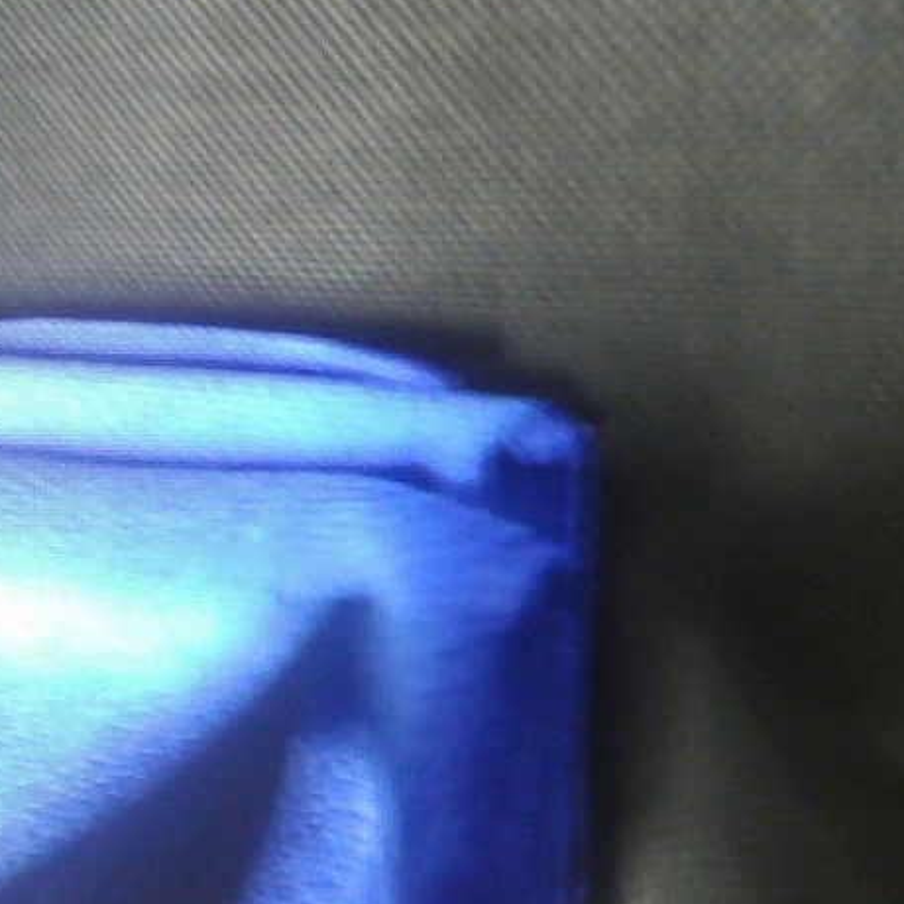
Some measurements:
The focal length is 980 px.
Which way is the towel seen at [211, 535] from the fingertips, left or right, and how far (cm)? A rough figure will do.
4 left

Tool tip moves 0.98 centimeters along its heading. Still short of the towel afterwards? (yes/no)
Yes.

